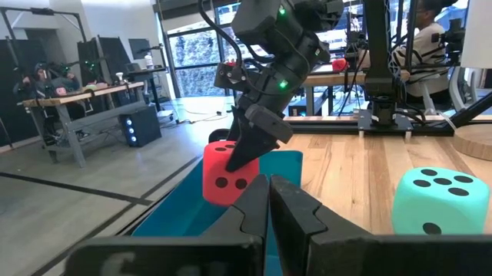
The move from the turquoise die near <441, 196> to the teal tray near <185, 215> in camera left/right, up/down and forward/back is 305mm left, 59mm down and 134mm forward.
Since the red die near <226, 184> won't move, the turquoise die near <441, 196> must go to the left in the image to meet it.
